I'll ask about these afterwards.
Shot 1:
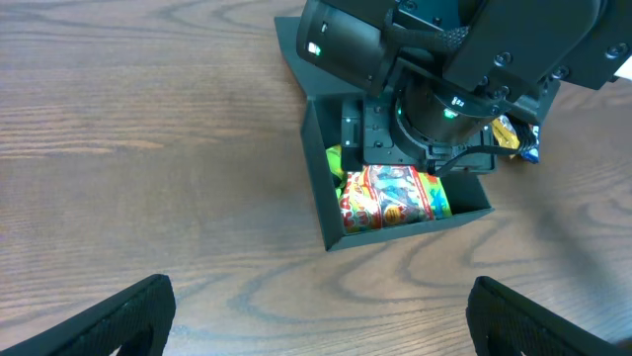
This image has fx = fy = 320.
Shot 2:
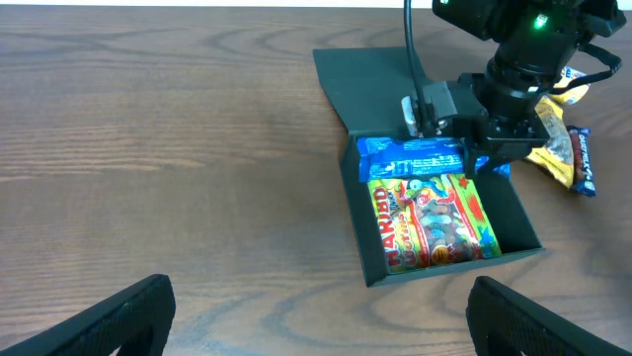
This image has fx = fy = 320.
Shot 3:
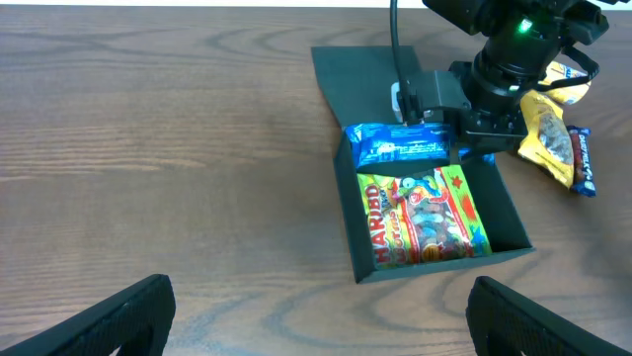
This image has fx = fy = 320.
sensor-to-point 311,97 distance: 52.8 cm
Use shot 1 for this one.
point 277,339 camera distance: 35.7 cm
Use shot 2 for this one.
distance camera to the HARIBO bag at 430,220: 40.7 cm
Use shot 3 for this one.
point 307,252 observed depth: 41.2 cm
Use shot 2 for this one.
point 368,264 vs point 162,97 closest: point 368,264
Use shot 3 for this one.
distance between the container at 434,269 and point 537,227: 20.1 cm
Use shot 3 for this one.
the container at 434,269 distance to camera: 38.6 cm
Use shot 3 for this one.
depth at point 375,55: 58.7 cm
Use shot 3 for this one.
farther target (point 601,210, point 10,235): point 601,210
